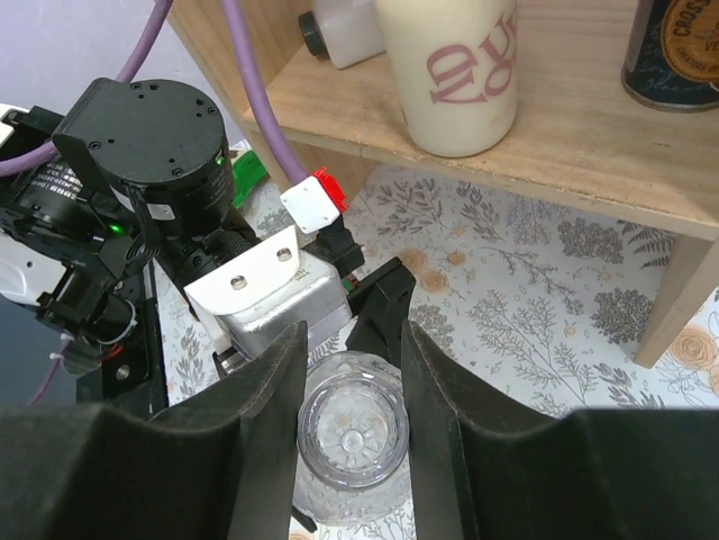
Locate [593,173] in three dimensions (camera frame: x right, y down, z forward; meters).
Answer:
(0.143, -0.062, 0.269)

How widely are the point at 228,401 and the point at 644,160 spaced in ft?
0.93

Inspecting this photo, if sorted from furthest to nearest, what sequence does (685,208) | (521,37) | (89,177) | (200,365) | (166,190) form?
(200,365) > (521,37) > (685,208) > (89,177) > (166,190)

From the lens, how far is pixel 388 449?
0.374ft

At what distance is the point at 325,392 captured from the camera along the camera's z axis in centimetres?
12.0

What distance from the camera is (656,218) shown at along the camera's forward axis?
24.9cm

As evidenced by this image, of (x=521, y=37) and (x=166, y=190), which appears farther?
(x=521, y=37)

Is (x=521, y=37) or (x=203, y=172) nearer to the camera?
(x=203, y=172)

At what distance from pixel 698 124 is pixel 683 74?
0.03m

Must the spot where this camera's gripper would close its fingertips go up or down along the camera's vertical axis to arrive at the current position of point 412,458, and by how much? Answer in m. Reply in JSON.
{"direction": "down", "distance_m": 0.029}

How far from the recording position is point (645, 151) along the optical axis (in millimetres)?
266

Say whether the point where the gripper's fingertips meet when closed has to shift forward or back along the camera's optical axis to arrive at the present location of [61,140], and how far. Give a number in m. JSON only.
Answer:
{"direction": "forward", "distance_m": 0.038}

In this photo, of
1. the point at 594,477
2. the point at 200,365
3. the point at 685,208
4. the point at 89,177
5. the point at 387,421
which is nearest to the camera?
the point at 594,477

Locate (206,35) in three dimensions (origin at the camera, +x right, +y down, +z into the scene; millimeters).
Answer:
(-122, -190, 348)

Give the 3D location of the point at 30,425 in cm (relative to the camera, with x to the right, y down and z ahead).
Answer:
(-2.5, 1.2, 3.4)

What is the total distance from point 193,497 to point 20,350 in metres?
0.78

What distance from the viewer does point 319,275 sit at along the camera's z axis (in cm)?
15.5

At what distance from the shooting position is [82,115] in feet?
0.62

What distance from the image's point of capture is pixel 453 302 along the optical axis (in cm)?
48.8

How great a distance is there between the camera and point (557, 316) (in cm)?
44.6

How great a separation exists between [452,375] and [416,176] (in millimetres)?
525

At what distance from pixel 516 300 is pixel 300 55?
1.084ft

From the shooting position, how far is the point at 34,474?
0.03 metres

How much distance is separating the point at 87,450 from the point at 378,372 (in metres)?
0.10

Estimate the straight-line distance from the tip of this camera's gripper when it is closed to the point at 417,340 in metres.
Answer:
0.03

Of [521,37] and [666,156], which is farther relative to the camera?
[521,37]

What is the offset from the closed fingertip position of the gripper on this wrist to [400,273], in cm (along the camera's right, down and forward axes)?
(2.3, -2.0, 8.3)
